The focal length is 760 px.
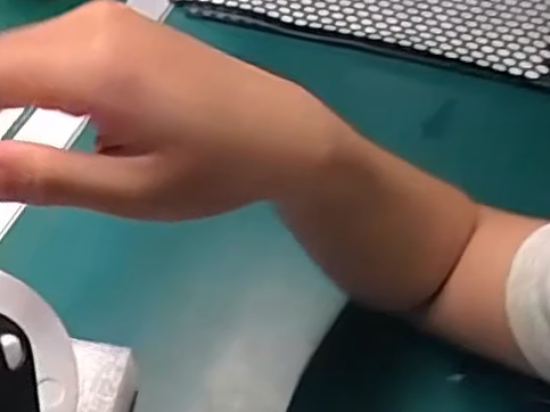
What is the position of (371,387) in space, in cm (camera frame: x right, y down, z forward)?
(5.4, 10.2, 43.3)

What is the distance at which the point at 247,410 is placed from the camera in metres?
0.410

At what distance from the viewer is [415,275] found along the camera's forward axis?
37.9 centimetres

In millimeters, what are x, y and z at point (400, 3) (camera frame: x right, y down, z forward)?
(109, -176, 678)

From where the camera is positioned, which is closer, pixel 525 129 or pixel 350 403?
pixel 350 403

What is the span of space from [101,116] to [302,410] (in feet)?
0.882

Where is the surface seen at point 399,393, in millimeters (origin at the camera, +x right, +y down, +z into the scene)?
(69, 105, 429)

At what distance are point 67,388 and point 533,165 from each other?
464mm

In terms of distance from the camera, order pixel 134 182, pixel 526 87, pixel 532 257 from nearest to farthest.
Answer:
pixel 134 182 < pixel 532 257 < pixel 526 87

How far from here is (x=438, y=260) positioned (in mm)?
378

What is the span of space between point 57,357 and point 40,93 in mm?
120

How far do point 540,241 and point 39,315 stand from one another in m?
0.226

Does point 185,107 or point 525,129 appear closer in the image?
point 185,107

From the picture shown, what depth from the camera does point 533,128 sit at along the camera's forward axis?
61.3cm

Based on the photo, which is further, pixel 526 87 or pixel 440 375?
pixel 526 87

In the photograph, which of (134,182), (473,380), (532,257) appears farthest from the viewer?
(473,380)

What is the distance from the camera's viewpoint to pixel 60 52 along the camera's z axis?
20.3 cm

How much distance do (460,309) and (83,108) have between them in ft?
0.821

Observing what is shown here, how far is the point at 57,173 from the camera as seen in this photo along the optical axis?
0.200 meters

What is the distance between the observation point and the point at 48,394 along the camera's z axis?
27.5 cm

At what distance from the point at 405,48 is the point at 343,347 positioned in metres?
0.294

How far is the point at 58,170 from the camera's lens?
20.0 centimetres

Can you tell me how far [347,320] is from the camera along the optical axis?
0.448m
